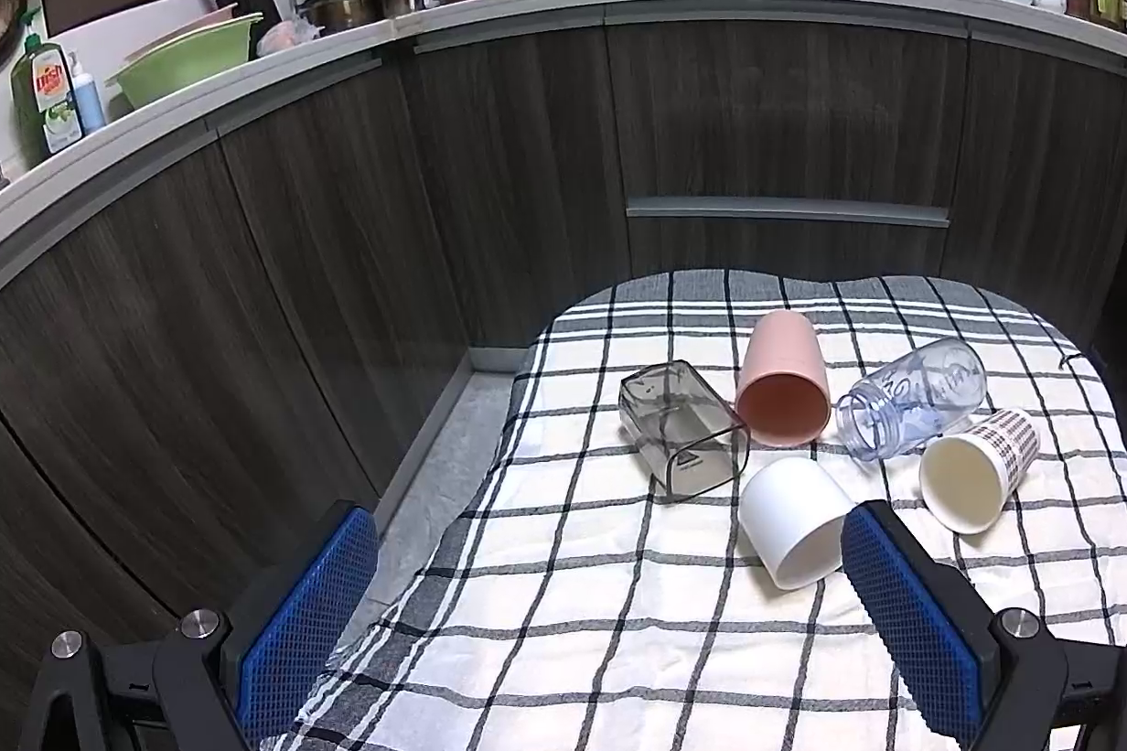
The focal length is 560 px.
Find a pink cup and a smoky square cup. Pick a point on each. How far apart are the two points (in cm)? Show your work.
Pink cup: at (782, 375), depth: about 38.2 cm
Smoky square cup: at (681, 428), depth: about 36.9 cm
Difference in the image plane: about 8.1 cm
Depth difference = 38.2 - 36.9 = 1.3 cm
Total distance = sqrt(difference in the image plane^2 + depth difference^2) = sqrt(8.1^2 + 1.3^2) = 8.2 cm
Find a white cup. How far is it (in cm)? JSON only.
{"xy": [793, 534], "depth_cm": 28.8}
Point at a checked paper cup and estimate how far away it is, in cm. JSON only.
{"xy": [976, 471], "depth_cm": 30.5}
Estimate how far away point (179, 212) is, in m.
0.469
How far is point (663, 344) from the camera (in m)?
0.536
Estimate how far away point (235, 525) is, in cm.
56.0
